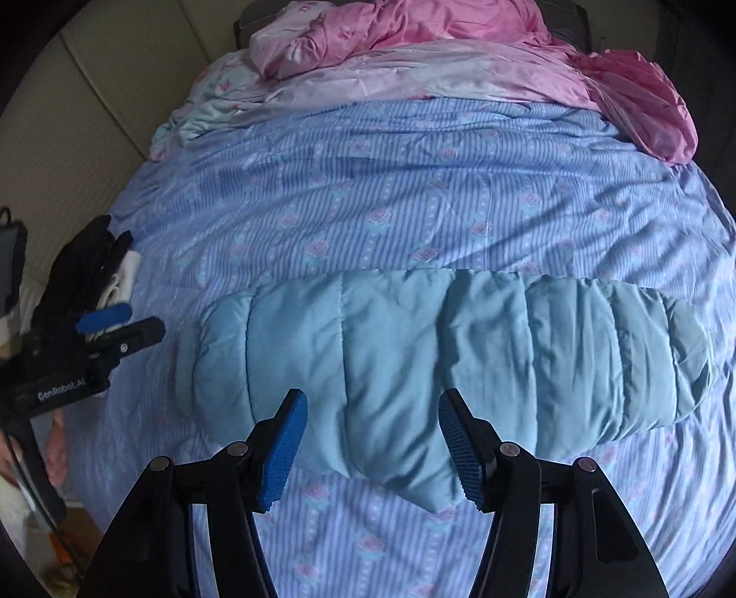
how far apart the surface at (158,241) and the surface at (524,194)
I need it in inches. 20.4 in
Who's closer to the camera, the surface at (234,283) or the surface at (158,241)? The surface at (234,283)
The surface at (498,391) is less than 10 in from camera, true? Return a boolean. True
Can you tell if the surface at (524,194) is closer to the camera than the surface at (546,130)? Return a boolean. True
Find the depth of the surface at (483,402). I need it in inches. 6.1 in
